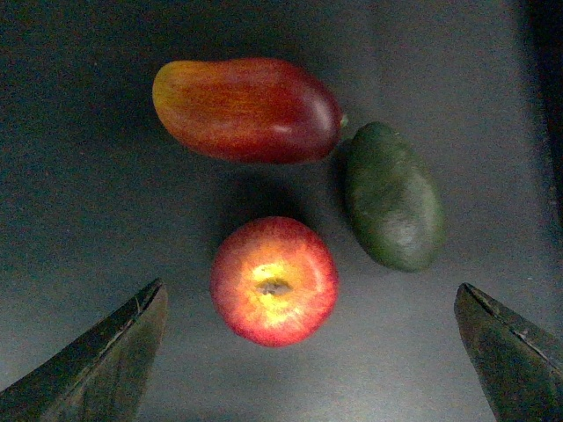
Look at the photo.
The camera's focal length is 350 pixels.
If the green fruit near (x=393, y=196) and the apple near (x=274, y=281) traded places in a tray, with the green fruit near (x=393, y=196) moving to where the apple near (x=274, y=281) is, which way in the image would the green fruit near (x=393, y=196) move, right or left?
Left

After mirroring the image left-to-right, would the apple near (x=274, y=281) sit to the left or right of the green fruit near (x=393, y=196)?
Right

